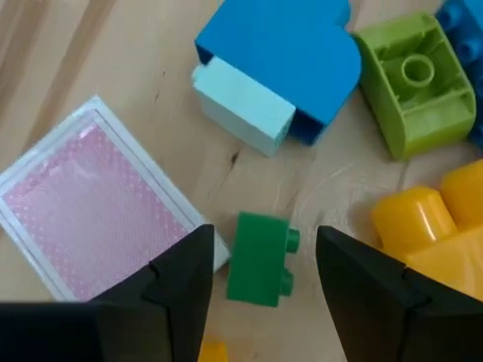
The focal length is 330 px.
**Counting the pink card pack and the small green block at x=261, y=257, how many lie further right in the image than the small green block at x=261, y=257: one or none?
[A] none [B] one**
[A]

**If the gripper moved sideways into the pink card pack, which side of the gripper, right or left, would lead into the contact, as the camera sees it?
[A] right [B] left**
[B]

